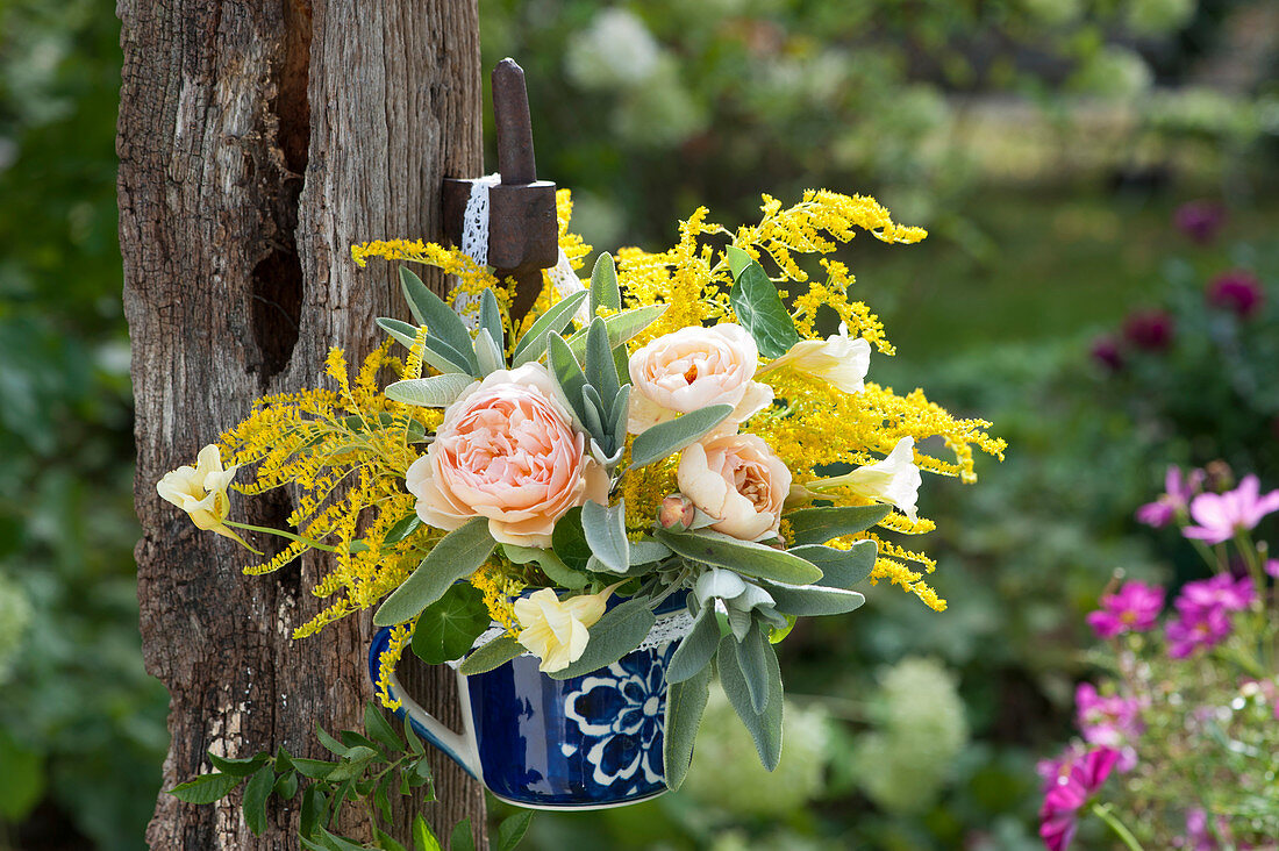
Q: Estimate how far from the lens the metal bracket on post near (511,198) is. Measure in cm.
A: 76.0 centimetres
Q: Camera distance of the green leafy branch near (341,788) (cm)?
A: 75.8 centimetres
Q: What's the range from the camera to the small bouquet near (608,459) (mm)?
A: 693 millimetres
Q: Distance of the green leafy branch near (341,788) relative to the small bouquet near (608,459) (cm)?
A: 19.9 centimetres
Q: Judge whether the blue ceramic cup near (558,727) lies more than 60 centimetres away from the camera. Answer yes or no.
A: Yes
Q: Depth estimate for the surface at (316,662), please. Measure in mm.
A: 795 millimetres
